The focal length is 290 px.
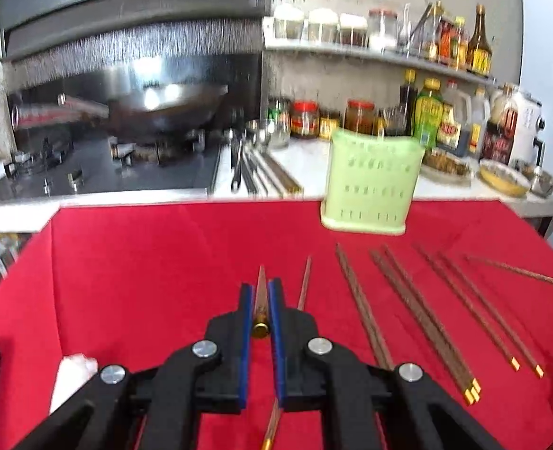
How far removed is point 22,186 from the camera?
1.725ft

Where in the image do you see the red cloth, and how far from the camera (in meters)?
(144, 281), 0.327 meters

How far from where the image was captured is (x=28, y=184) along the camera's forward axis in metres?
0.53

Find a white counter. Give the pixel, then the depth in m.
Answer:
[305, 167], 0.664 m

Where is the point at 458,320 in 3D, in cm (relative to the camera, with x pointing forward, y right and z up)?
(29.1, 22.2, -11.5)

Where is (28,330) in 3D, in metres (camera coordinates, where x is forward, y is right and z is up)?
(0.229, -0.283, -0.124)

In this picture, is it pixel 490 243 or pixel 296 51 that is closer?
pixel 490 243

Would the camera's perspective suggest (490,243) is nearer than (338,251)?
No

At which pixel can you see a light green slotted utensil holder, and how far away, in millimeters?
[369, 182], 405 millimeters

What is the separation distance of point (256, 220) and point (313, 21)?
576mm

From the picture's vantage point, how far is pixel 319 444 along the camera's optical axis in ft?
0.60

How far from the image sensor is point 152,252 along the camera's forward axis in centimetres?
37.3

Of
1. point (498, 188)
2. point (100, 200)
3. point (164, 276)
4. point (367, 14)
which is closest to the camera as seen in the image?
point (164, 276)

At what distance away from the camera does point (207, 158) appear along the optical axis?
0.66 meters

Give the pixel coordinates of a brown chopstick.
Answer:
(260, 305)

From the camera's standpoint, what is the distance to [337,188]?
421 mm

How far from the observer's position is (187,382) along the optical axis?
63 mm

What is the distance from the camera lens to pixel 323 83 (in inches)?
32.24

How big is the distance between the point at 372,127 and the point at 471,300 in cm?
65.7

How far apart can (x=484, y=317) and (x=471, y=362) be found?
79mm

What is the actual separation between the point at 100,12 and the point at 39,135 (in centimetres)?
49.4
